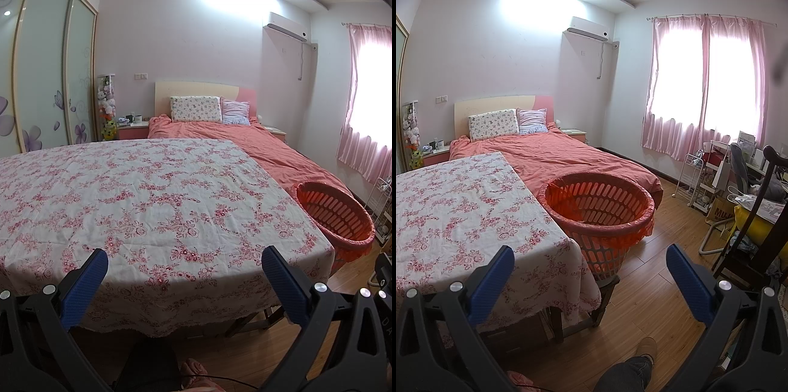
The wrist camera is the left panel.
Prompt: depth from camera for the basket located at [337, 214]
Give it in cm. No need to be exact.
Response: About 48 cm

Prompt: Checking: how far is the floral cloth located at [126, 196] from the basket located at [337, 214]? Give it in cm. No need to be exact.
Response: About 61 cm

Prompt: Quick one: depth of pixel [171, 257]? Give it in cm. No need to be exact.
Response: About 23 cm

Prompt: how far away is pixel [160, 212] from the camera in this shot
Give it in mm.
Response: About 302 mm

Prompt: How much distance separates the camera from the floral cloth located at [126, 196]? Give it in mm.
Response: About 336 mm

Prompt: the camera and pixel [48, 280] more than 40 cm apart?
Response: No

